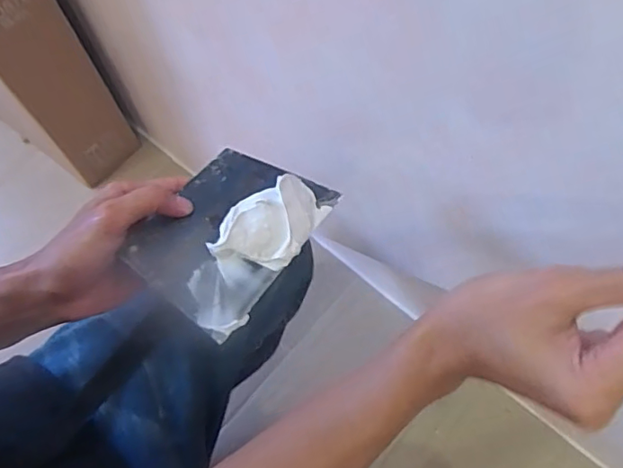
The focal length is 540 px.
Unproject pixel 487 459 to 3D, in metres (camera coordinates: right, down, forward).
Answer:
(0.249, 0.318, 0.759)

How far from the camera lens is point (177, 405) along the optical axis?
49.5cm

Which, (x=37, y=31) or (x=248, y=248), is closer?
(x=248, y=248)

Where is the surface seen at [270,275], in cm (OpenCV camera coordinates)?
(-2.8, 2.8, 36.6)

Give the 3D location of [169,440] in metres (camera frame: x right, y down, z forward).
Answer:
(-0.126, 0.183, 0.482)

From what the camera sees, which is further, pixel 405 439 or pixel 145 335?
pixel 405 439

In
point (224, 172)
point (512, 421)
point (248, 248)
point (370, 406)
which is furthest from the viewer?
point (512, 421)

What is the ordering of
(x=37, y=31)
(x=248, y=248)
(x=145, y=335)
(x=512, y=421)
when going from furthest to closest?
(x=512, y=421) → (x=37, y=31) → (x=145, y=335) → (x=248, y=248)

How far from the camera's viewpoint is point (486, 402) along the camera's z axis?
0.81 m

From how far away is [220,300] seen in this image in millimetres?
350

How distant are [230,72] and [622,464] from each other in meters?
0.70

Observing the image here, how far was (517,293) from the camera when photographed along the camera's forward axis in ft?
0.85

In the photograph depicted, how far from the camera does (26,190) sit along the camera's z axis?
967 millimetres

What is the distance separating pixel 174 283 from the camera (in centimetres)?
35.4

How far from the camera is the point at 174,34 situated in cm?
63.4

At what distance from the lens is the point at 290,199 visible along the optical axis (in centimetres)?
38.3

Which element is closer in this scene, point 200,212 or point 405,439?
point 200,212

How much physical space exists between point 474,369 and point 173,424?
310 mm

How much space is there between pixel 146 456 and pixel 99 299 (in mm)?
175

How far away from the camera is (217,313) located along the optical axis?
0.34m

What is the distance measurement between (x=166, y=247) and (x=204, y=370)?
0.596 ft

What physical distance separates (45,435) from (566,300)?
425mm

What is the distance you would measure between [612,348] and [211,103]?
1.824ft
